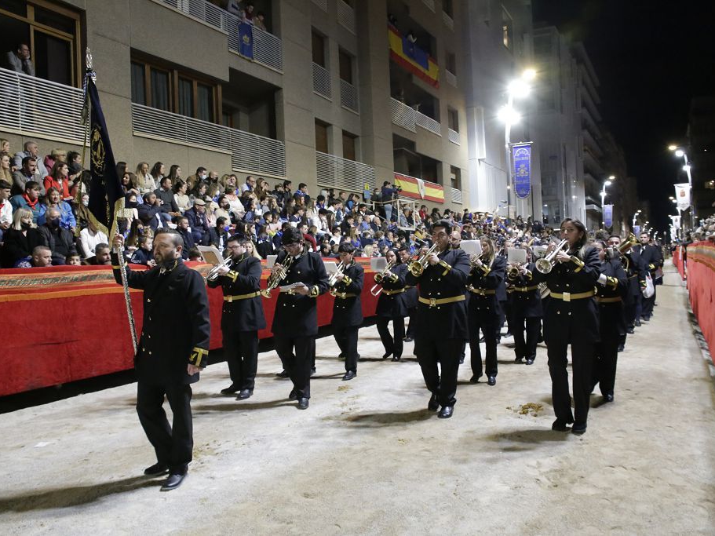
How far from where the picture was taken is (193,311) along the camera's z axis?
4525 millimetres

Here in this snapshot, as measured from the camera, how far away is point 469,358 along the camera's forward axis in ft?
33.8

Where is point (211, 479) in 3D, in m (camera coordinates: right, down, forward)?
(-1.19, 1.72, 4.60)

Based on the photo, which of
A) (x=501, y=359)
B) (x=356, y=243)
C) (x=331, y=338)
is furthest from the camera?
(x=356, y=243)

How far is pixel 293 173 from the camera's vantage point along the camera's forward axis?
2202 cm

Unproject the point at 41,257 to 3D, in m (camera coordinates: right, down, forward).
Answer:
(-4.50, -0.16, 7.99)

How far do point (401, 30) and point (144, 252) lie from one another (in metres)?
27.5

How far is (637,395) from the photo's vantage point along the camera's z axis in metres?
7.08

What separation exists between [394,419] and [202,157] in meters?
13.5

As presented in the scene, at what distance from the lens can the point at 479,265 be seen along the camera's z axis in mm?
8792

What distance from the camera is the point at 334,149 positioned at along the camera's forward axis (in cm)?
2517

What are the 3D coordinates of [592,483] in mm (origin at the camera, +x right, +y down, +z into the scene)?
(1797, 1648, 4380)

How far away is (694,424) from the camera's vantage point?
19.0ft

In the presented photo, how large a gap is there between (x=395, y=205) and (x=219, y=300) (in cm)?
1628

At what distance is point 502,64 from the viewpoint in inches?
1813

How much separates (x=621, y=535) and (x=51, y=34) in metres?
15.8

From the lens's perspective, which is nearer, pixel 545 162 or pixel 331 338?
pixel 331 338

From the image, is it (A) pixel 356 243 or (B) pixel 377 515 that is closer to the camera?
(B) pixel 377 515

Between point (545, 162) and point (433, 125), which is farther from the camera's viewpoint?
point (545, 162)

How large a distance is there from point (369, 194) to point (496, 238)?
19.6 ft

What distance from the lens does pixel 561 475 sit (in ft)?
14.9

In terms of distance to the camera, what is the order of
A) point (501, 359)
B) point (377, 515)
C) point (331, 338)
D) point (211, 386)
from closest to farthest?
point (377, 515) < point (211, 386) < point (501, 359) < point (331, 338)

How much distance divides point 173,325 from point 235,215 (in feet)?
33.0
